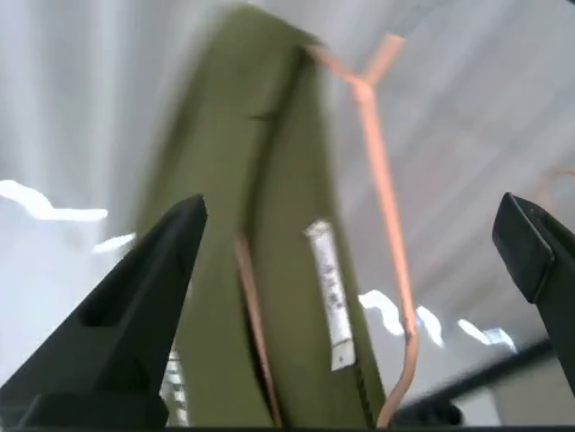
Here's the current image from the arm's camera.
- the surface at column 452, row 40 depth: 702 mm
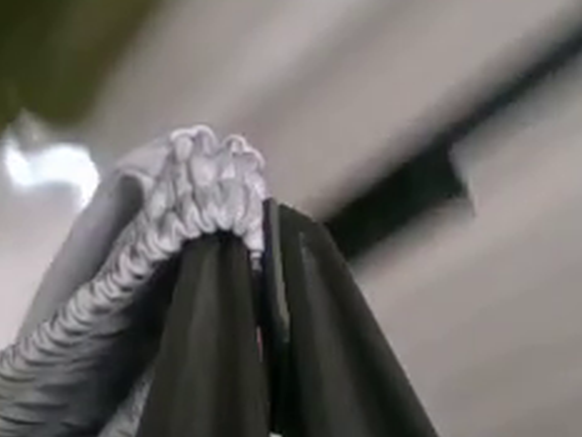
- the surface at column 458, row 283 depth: 1217 mm
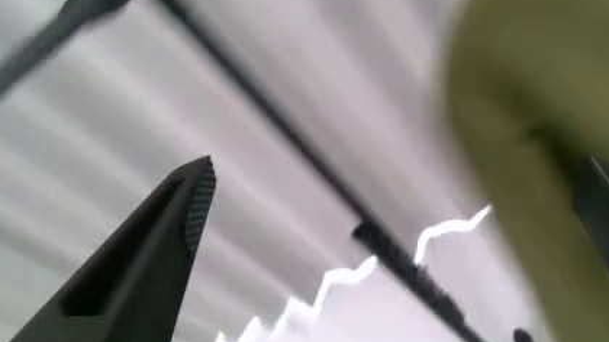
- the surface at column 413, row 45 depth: 1077 mm
